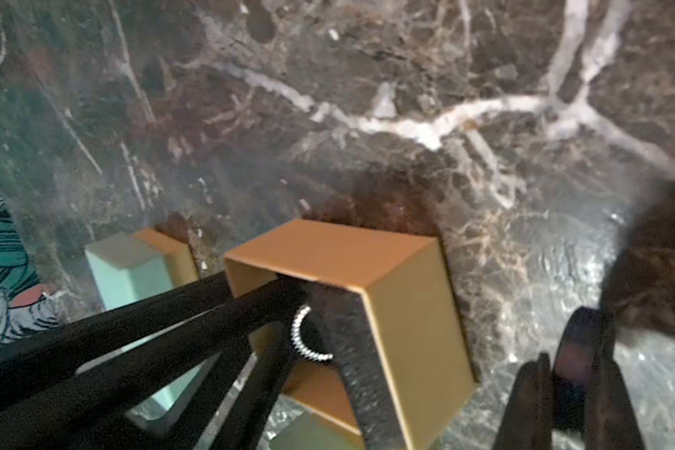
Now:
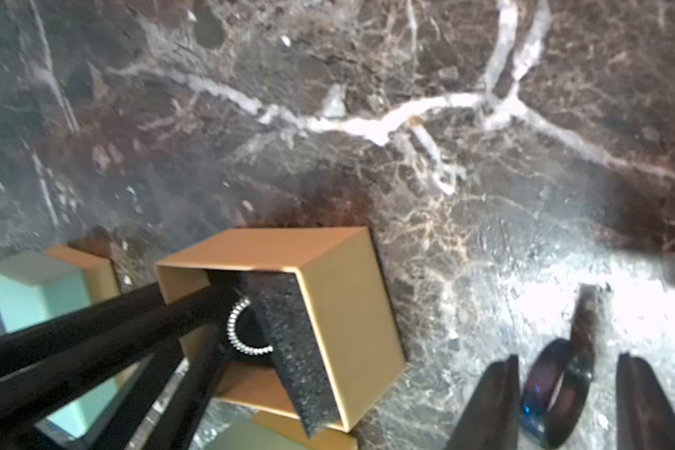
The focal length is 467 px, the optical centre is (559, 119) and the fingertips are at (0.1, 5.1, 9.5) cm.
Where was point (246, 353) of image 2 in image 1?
[310, 358]
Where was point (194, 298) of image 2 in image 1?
[261, 292]
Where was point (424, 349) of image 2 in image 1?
[482, 369]
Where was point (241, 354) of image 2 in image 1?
[306, 358]
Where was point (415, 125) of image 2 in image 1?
[469, 130]
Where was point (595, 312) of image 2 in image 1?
out of view
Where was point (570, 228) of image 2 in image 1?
[648, 258]
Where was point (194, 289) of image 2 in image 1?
[261, 284]
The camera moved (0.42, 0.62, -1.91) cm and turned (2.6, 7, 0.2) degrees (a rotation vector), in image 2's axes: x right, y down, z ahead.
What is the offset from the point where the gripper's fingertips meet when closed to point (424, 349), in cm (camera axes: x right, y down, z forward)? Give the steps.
In image 1: (482, 369)
Lens distortion: small
Without the rotation = (482, 369) rotated by (-2.6, -7, -0.2) degrees = (420, 405)
Shift in y = 405 - 349 = 56 px
Pixels from centre = 405 - 119 = 286 px
Depth = (focal length * move down - pixels from centre * move ahead) / shift = (467 * 0.62 - 286 * (-1.91)) / 56 = (289.54 - (-546.26)) / 56 = 835.8 / 56 = 14.9 cm
Right of the camera ≈ -4.3 cm
Down from the camera ≈ 6.8 cm
From the fingertips = (right, down, depth) - fingertips = (-4.3, 6.8, 14.9) - (0.1, 5.1, 9.5) = (-4.4, 1.7, 5.4) cm
Would the fingertips close on that exact spot? no
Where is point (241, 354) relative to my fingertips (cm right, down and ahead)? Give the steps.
In image 1: (306, 358)
Lens distortion: small
Without the rotation = (306, 358) rotated by (-2.6, -7, -0.2) degrees = (219, 407)
Shift in y = 407 - 354 = 53 px
Pixels from centre = 407 - 119 = 288 px
Depth = (focal length * move down - pixels from centre * move ahead) / shift = (467 * 0.62 - 288 * (-1.91)) / 53 = (289.54 - (-550.08)) / 53 = 839.62 / 53 = 15.8 cm
Right of the camera ≈ -10.8 cm
Down from the camera ≈ 7.4 cm
From the fingertips = (right, down, depth) - fingertips = (-10.8, 7.4, 15.8) - (0.1, 5.1, 9.5) = (-10.9, 2.3, 6.3) cm
Would the fingertips close on that exact spot? no
